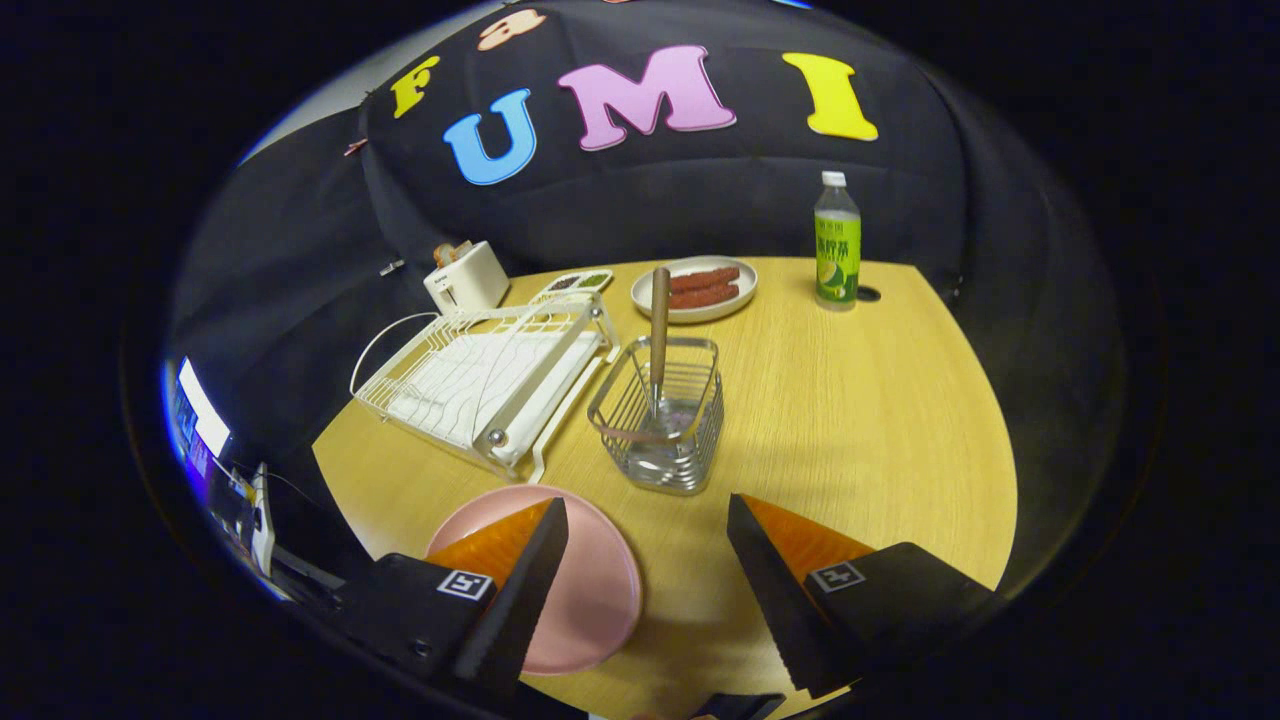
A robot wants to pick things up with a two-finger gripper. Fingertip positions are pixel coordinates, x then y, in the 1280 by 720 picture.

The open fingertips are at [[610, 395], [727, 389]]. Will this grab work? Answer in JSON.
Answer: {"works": true}

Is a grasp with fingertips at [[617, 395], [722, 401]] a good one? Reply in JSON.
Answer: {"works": true}

